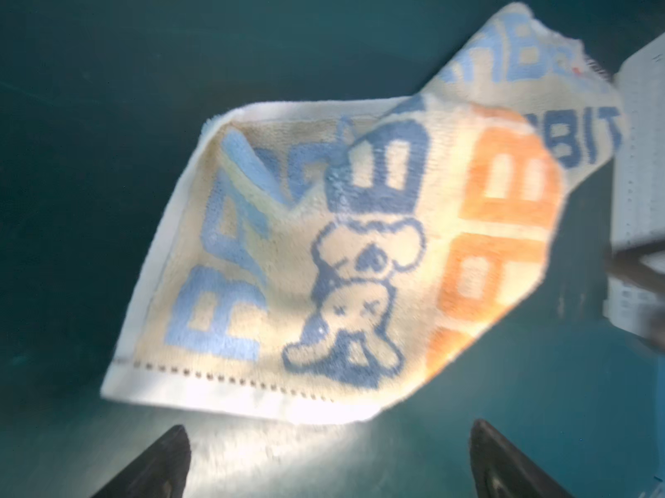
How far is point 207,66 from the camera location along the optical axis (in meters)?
0.122

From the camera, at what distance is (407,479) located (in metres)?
0.189

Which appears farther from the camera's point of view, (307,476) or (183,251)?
(307,476)

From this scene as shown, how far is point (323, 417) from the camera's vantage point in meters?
0.137

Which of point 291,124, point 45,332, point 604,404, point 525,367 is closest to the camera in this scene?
point 45,332

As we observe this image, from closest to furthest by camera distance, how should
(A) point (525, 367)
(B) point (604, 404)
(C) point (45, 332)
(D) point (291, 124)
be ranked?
(C) point (45, 332) → (D) point (291, 124) → (A) point (525, 367) → (B) point (604, 404)

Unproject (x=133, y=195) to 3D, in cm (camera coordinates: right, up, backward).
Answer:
(-8.0, 2.0, -11.1)

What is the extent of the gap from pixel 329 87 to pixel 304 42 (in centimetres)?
2.2

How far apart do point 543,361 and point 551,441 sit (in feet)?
0.290

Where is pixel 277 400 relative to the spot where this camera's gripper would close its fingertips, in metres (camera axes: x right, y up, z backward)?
(-0.024, -0.014, -0.040)

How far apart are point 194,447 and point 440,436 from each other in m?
0.170

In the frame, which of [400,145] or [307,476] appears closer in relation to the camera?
[400,145]

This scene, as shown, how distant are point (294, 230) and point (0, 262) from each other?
0.336 ft

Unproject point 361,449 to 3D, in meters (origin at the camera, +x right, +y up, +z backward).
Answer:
(0.018, -0.116, -0.169)

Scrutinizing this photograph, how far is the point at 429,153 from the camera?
0.410 feet

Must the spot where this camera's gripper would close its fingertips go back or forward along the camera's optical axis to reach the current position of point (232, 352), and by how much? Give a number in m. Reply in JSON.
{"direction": "forward", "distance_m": 0.032}

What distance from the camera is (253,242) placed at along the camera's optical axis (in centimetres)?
12.6

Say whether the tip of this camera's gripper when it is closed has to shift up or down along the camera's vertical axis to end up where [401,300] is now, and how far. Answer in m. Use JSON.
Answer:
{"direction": "up", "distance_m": 0.031}

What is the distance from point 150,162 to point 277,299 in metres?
0.075

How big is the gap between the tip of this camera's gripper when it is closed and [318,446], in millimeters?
80

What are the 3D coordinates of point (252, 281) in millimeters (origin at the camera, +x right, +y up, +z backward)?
(-37, -14, -127)

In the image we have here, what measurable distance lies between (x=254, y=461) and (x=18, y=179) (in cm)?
14.7

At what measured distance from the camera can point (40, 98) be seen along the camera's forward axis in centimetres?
9.7

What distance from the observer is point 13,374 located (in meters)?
0.095

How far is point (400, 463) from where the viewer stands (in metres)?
0.186

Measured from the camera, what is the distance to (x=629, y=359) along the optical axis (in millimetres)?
381
